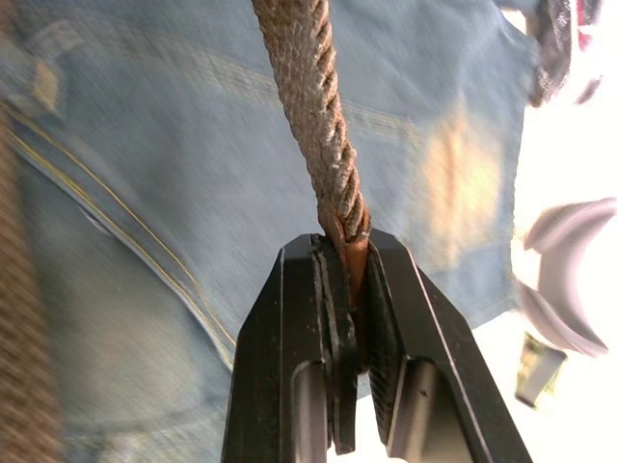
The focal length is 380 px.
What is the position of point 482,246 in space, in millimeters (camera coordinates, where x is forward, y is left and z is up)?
(352, -163, -18)

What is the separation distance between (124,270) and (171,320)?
1.18 inches

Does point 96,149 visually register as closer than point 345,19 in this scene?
Yes

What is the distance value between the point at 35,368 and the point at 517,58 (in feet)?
1.397

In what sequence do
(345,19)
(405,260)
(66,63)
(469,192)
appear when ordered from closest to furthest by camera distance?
1. (405,260)
2. (66,63)
3. (345,19)
4. (469,192)

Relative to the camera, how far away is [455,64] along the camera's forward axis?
10.70 inches

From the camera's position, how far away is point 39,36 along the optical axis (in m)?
0.119

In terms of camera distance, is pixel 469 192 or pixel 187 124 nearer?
pixel 187 124

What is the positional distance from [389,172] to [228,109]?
0.375ft

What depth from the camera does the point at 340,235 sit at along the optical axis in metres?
0.074

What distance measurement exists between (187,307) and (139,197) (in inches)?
2.04

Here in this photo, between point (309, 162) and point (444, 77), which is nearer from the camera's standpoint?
point (309, 162)

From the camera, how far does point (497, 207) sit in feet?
1.209

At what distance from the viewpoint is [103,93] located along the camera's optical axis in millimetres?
132

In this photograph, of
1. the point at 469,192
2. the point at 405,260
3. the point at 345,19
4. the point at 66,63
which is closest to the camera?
the point at 405,260

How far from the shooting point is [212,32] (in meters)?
0.153

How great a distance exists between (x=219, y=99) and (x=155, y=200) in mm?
49

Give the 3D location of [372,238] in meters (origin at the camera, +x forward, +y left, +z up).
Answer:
(0.077, -0.013, -0.002)

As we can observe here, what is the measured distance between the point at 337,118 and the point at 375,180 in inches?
6.30

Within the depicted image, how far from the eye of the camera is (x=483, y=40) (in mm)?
300

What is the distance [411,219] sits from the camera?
0.842ft

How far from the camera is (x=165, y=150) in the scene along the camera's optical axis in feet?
0.477

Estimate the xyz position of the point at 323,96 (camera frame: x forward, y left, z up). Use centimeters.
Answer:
(7.2, -0.3, 2.5)
